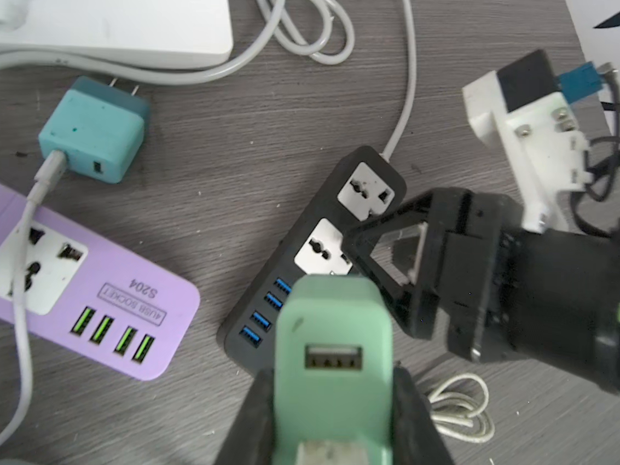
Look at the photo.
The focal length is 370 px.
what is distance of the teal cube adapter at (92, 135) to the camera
Around 7.7 in.

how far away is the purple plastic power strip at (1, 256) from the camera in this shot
Close to 7.1 in.

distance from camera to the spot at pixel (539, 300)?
That's 5.7 in.

